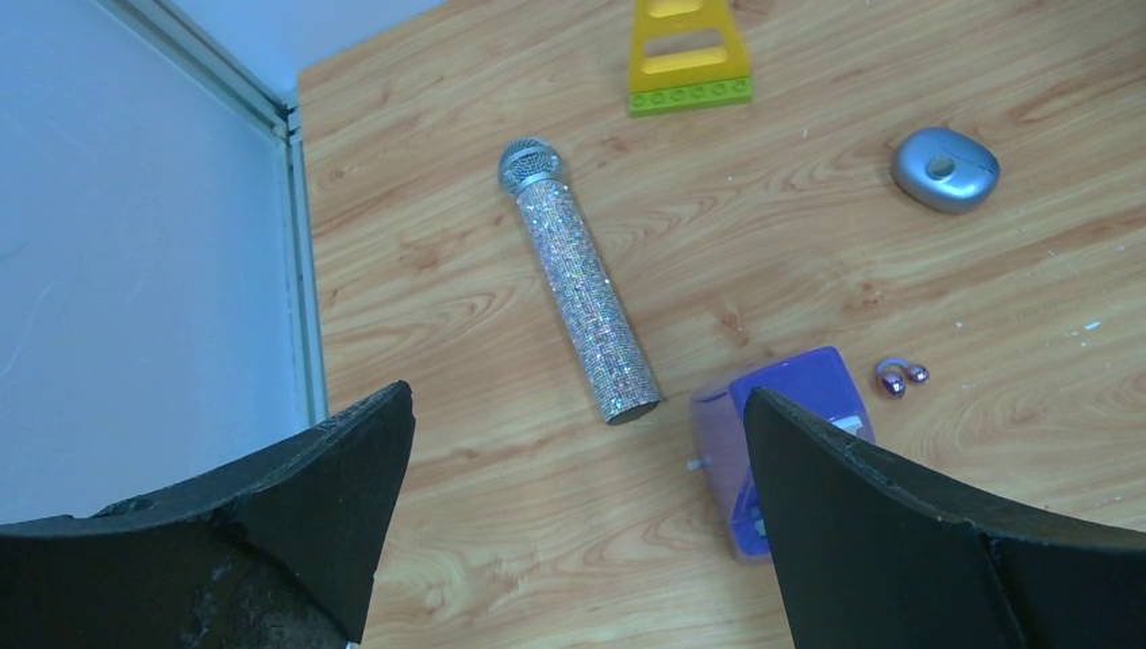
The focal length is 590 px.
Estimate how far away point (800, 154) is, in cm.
43.0
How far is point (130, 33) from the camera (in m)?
0.492
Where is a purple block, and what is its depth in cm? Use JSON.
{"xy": [810, 377], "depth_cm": 19.1}
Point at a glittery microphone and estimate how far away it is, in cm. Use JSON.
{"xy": [626, 392], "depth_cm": 37.5}
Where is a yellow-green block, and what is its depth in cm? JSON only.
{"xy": [718, 93], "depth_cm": 45.3}
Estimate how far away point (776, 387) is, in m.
0.193
